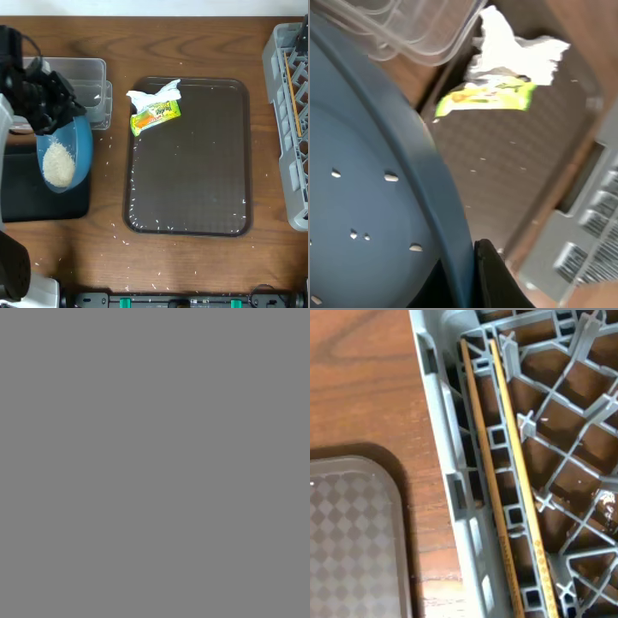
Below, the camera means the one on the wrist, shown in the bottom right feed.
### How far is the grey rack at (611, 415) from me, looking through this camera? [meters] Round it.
0.32 m

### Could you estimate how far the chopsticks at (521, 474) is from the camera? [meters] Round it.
0.31 m

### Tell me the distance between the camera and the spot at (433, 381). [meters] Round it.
0.24 m

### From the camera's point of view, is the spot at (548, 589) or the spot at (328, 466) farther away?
the spot at (328, 466)

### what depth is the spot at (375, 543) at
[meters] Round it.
0.35 m

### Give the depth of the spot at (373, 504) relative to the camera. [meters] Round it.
0.35 m

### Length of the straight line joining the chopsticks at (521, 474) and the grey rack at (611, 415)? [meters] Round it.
0.09 m

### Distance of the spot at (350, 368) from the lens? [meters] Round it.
0.36 m

